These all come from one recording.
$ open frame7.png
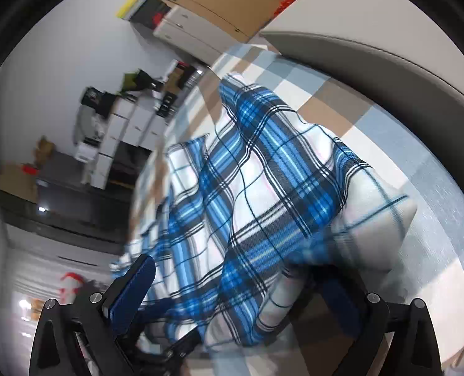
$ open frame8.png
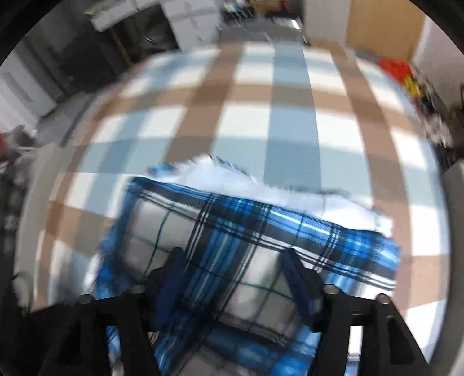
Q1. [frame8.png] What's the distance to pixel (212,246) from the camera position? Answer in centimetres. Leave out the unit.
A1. 12.9

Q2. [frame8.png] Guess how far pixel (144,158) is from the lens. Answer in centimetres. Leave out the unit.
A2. 24.0

